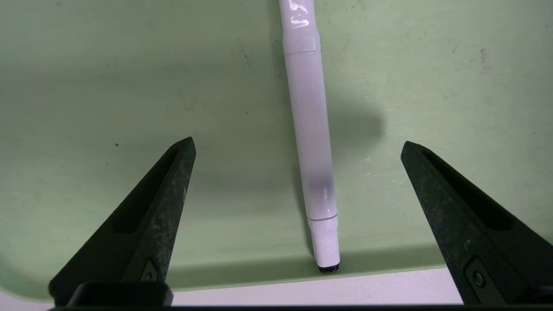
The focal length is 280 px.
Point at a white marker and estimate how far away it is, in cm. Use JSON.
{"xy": [300, 33], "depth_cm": 11.3}
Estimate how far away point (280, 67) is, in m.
0.13
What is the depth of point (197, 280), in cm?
16.4
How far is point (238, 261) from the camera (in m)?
0.17
